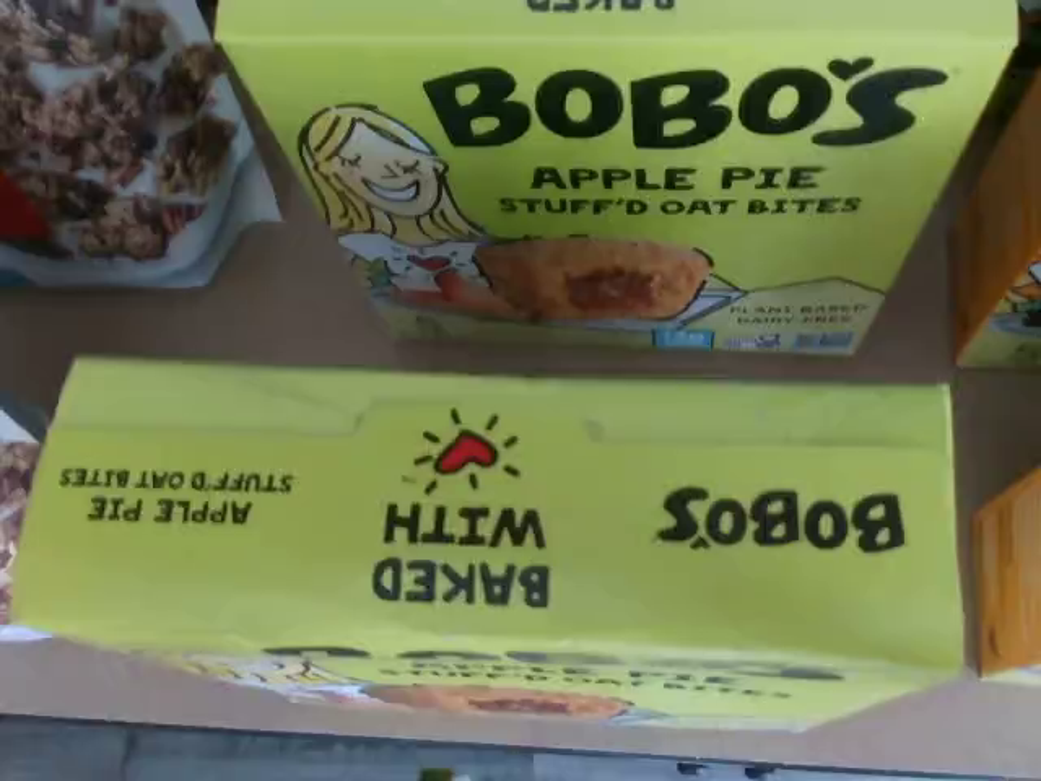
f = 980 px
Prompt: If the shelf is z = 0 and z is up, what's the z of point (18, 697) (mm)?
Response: 0

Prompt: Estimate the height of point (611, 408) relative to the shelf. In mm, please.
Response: 153

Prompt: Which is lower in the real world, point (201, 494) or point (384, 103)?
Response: point (384, 103)

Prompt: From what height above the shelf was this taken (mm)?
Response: 309

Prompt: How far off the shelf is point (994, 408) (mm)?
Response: 0

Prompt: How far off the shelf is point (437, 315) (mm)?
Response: 24

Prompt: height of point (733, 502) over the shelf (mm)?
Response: 154

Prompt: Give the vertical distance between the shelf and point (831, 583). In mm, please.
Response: 154

